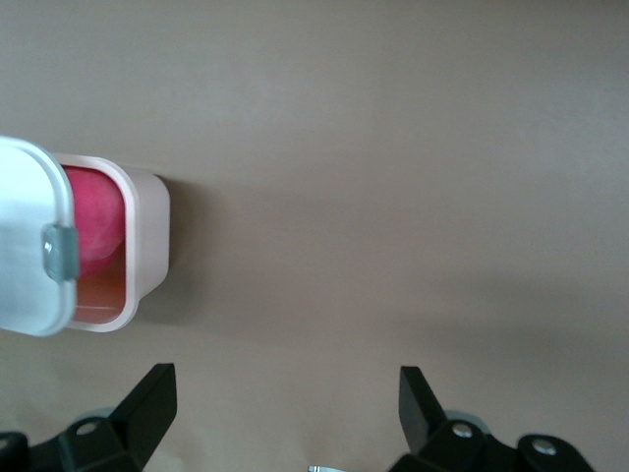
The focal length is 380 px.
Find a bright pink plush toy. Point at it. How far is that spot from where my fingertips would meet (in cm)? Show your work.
Where the fingertips would meet: pixel (291, 376), depth ≈ 16.4 cm
Bright pink plush toy: pixel (99, 204), depth ≈ 47.0 cm
Ahead = object depth − fingertip depth = 47.0 − 16.4 = 30.6 cm
Right of the fingertips ≈ -26.0 cm
Down from the fingertips ≈ -10.1 cm
Distance = √(ahead² + right² + down²) = √(30.6² + (-26.0)² + (-10.1)²) = 41.4 cm
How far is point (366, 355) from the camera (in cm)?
62.6
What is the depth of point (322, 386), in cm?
64.7
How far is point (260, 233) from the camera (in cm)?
61.0
